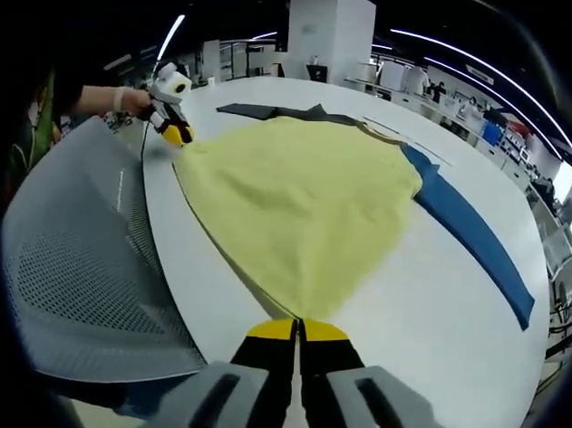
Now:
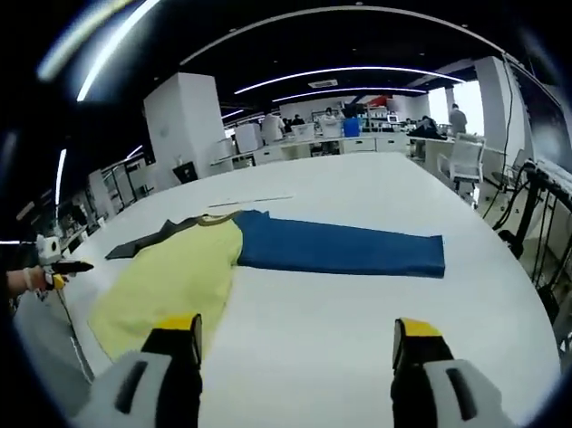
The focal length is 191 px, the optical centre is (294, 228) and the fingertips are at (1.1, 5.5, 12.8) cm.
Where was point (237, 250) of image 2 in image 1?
[418, 187]
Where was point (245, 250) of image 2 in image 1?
[423, 191]
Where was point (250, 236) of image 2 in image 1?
[428, 182]
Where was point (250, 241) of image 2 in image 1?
[428, 186]
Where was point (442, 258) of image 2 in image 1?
[528, 317]
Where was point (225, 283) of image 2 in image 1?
[404, 209]
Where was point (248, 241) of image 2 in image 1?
[426, 185]
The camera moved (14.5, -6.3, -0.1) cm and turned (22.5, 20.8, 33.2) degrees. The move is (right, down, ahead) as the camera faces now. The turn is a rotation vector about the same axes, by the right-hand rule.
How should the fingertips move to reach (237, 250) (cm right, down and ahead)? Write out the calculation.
In image 1: (418, 187)
Lens distortion: too large to triangulate
Estimated depth ≈ 29.8 cm
Right of the camera ≈ -9.1 cm
Down from the camera ≈ 3.6 cm
Offset = (right, down, depth) - fingertips = (-9.1, 3.6, 29.8) - (1.1, 5.5, 12.8) = (-10.2, -1.9, 17.0) cm
If I closed now, would that point be between the fingertips? no
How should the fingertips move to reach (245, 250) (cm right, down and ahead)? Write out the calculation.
In image 1: (423, 191)
Lens distortion: too large to triangulate
Estimated depth ≈ 30.4 cm
Right of the camera ≈ -8.1 cm
Down from the camera ≈ 3.6 cm
Offset = (right, down, depth) - fingertips = (-8.1, 3.6, 30.4) - (1.1, 5.5, 12.8) = (-9.2, -1.9, 17.6) cm
If I closed now, would that point be between the fingertips? no
